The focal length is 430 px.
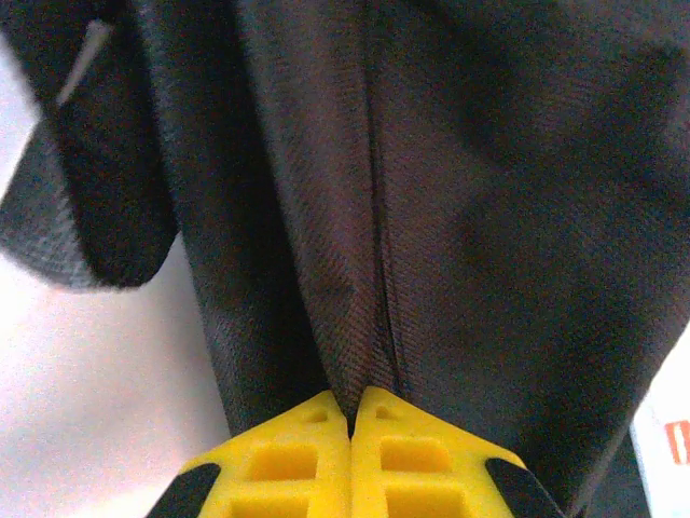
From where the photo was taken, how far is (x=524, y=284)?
143mm

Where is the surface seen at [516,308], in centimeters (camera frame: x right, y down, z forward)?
(5.8, 1.7, 14.3)

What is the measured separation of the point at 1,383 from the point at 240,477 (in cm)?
5.0

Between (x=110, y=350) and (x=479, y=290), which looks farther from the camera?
(x=479, y=290)

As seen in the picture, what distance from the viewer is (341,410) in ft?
0.268

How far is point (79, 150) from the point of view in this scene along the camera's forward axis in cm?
7.8

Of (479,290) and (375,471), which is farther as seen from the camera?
(479,290)

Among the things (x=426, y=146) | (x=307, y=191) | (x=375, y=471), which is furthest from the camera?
(x=426, y=146)

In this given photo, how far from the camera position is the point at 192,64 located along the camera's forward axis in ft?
0.284

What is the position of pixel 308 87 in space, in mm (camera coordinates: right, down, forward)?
(-7, -34, 84)

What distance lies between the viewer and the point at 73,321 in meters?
0.083

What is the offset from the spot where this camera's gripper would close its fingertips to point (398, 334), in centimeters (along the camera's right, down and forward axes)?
(1.4, -1.3, 3.2)

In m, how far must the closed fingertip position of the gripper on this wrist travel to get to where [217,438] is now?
0.042

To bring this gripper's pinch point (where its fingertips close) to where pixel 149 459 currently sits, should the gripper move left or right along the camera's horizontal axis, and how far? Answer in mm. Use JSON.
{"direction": "left", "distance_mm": 47}

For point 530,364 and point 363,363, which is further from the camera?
point 530,364

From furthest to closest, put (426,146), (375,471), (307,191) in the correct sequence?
1. (426,146)
2. (307,191)
3. (375,471)

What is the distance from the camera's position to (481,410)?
0.139 m

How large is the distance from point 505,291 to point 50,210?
0.417 feet

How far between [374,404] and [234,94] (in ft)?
0.235

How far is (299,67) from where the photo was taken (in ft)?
0.272

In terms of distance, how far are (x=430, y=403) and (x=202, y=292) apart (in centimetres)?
7.9

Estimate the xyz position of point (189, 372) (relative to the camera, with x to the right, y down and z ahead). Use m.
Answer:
(-0.038, 0.028, 0.103)

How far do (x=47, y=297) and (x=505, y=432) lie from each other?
0.135 m

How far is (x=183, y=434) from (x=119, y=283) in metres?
0.043

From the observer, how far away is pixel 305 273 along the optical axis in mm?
85

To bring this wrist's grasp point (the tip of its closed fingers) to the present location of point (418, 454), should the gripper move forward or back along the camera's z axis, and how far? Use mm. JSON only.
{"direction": "back", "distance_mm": 21}

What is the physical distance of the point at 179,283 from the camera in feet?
0.327
